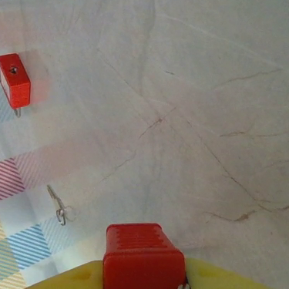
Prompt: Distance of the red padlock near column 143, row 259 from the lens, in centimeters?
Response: About 7.3 centimeters from the camera.

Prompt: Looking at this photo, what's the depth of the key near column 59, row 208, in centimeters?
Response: Depth: 39.0 centimeters.

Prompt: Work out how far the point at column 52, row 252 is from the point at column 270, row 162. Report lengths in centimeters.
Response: Just about 65.9 centimeters.

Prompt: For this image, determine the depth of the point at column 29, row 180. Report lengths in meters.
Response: It's roughly 0.565 meters from the lens.

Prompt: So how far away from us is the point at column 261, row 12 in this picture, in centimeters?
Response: Roughly 8.0 centimeters from the viewpoint.

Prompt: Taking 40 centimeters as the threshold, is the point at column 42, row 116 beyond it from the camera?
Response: No.

